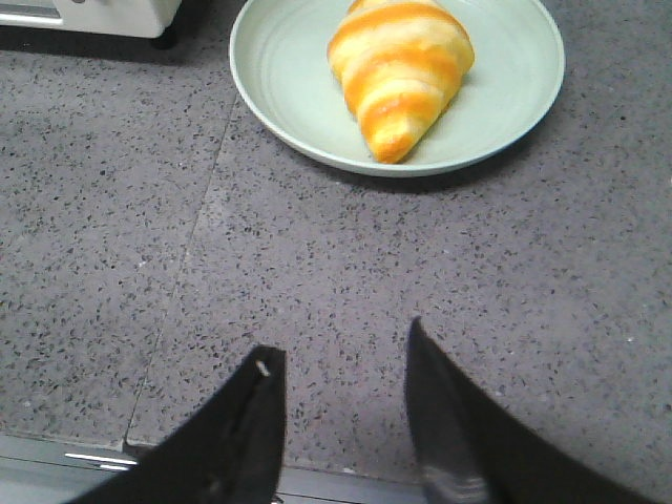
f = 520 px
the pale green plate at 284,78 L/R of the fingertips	left
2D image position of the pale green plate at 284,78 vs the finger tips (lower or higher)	higher
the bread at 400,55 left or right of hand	right
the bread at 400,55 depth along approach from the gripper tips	0.197 m
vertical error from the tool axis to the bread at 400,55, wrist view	0.066 m up
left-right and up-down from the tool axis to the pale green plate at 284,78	0.036 m left; 0.052 m up
